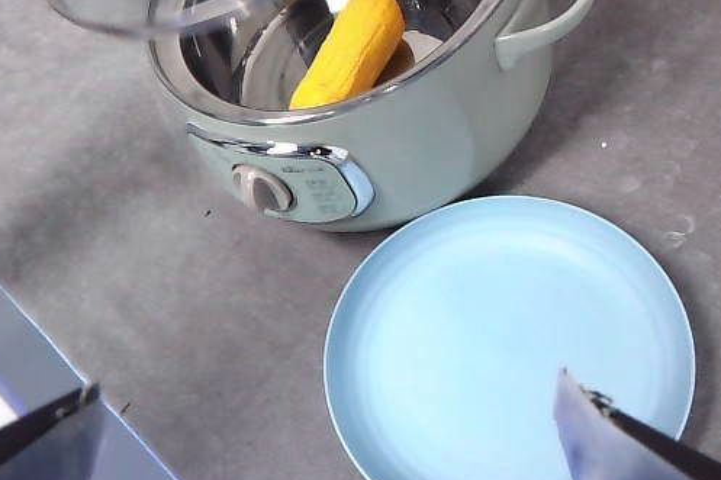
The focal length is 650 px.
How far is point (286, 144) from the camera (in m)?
0.357
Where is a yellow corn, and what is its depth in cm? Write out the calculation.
Location: (361, 41)
Endpoints: (324, 42), (378, 72)
Apparent size = sqrt((378 - 324)^2 + (72 - 42)^2) = 62 px
Actual size: about 3.9 cm
Depth = focal length * actual size / apparent size = 650 * 3.9 / 62 = 40.9 cm
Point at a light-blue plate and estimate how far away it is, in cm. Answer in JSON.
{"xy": [493, 292], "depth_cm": 40.2}
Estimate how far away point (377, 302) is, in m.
0.420
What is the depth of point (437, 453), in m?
0.369
